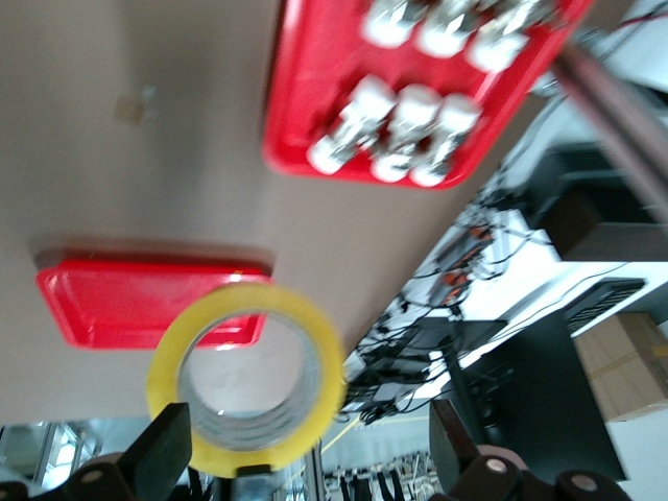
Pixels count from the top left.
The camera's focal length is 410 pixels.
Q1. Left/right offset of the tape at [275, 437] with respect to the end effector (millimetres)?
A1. It comes to 35 millimetres left.

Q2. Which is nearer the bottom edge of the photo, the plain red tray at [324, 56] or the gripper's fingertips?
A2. The gripper's fingertips are nearer the bottom of the photo than the plain red tray at [324, 56].

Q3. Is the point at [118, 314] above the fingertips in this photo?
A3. Yes.

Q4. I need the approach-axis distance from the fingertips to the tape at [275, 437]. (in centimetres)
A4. 11.9 centimetres from the fingertips.

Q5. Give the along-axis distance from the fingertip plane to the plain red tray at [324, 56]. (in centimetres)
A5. Approximately 25.3 centimetres.

